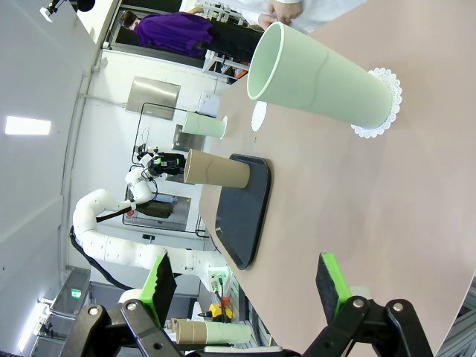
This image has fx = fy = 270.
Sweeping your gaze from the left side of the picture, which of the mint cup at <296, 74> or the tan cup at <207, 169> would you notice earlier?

the tan cup

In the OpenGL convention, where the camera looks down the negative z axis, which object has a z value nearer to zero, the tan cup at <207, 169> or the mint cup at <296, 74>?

the mint cup

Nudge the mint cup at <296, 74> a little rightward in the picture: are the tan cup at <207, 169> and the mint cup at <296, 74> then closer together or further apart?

further apart

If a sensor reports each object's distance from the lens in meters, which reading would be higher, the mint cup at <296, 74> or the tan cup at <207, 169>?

the tan cup

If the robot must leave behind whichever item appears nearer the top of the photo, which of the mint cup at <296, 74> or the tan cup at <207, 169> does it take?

the tan cup

